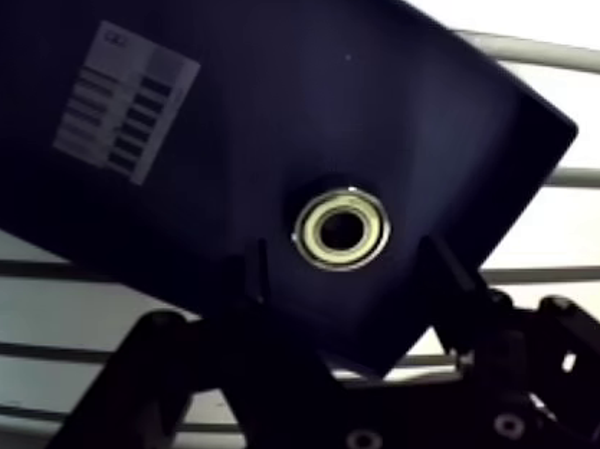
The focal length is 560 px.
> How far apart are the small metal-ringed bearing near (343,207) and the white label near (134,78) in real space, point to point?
8.4 cm
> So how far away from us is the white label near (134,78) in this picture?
17.8 cm
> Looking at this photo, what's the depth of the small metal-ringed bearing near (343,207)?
19.0 cm
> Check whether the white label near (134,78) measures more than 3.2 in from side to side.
No
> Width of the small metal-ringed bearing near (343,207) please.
3.4 cm
